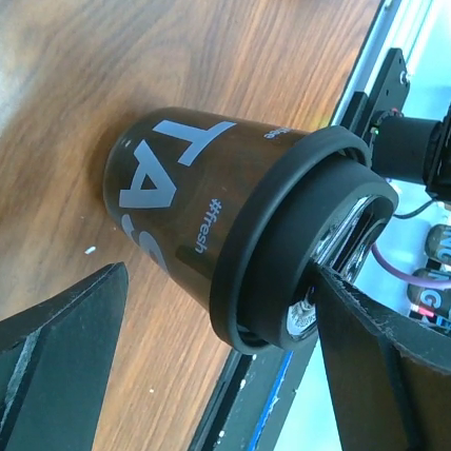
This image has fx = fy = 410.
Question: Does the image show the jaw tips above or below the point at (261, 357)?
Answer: Above.

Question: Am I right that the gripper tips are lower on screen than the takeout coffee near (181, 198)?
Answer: Yes.

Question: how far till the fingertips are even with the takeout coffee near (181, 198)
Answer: Around 0.7 inches.

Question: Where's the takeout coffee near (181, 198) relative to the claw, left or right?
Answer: Left.

